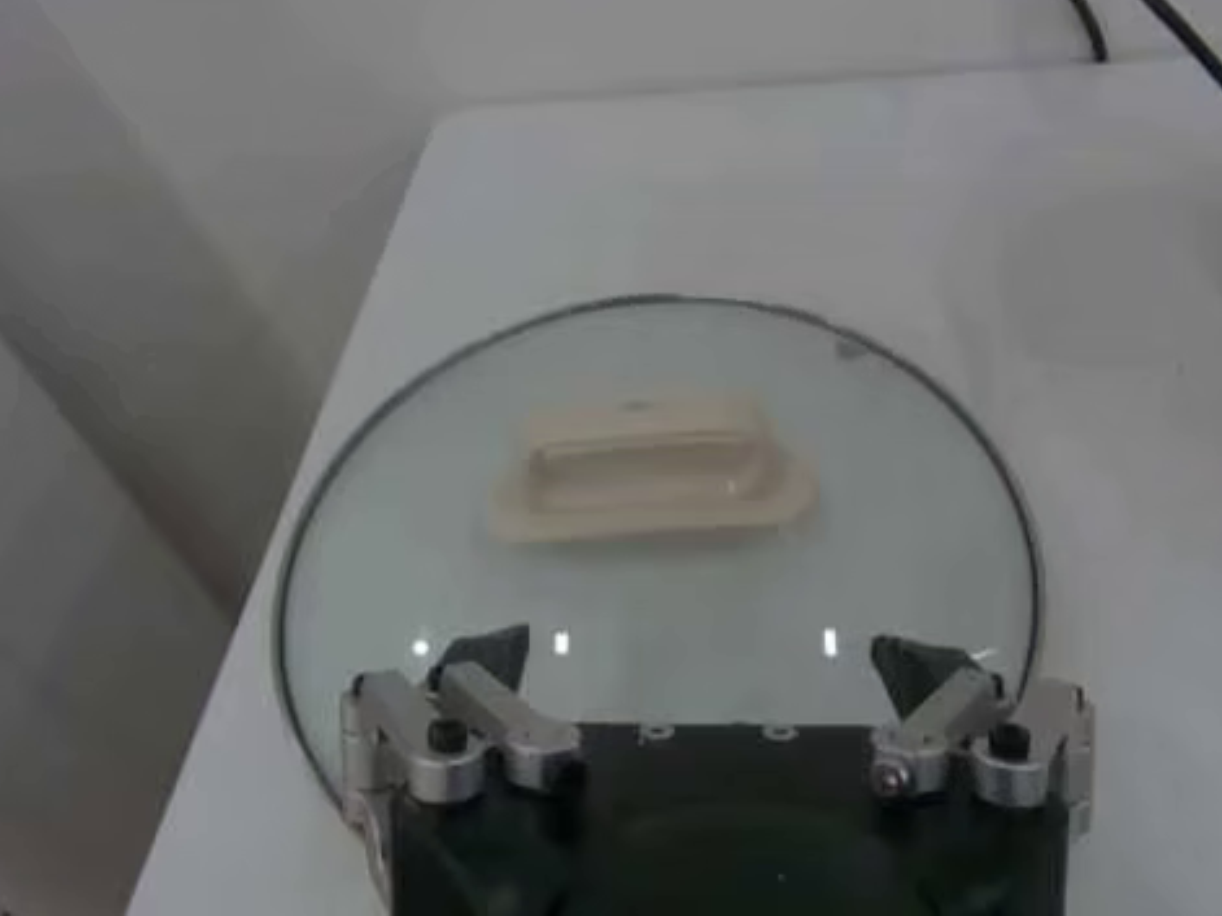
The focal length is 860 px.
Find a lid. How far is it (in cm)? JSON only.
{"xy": [719, 411], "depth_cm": 28.2}
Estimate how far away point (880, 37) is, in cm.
55.7
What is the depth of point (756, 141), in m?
0.525
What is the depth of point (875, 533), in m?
0.320
